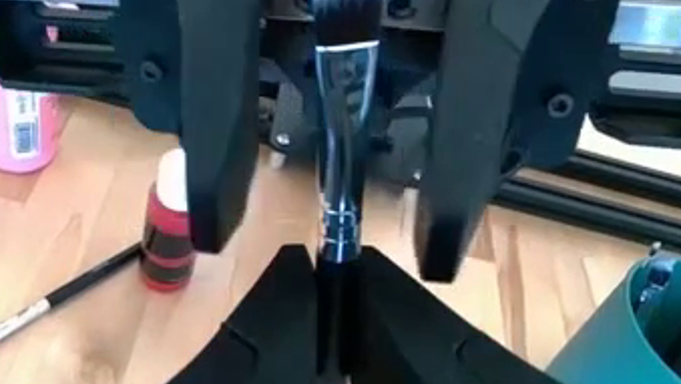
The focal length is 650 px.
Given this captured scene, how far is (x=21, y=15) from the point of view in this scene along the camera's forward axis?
15.4 cm

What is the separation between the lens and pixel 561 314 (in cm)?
48.4

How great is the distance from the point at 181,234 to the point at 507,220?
0.28 m

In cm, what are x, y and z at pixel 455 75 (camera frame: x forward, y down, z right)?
(9.5, -1.7, 1.6)

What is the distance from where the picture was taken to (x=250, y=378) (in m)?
0.06

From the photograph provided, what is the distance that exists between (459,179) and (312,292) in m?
0.02

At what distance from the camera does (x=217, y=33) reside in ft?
0.33

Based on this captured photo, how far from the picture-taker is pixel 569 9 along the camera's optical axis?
4.99 inches

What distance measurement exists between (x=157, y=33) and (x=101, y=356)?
0.27 metres

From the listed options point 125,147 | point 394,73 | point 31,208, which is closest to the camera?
point 394,73

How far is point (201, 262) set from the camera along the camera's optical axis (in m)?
0.42

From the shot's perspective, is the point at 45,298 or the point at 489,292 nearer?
the point at 45,298

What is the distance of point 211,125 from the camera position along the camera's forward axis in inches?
3.40

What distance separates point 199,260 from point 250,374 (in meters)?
0.36

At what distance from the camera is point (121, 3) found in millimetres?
131

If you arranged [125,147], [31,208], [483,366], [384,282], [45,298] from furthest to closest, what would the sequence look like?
[125,147], [31,208], [45,298], [384,282], [483,366]

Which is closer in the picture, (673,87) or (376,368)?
(376,368)

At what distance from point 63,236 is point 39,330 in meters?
0.07

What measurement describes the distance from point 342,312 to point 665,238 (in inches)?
21.15

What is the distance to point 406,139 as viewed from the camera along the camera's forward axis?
512 mm

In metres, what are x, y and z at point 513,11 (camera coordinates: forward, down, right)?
(0.106, -0.029, 0.027)

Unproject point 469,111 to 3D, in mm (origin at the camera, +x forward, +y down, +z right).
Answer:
(90, -11, 17)

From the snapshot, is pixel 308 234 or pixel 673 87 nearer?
pixel 673 87
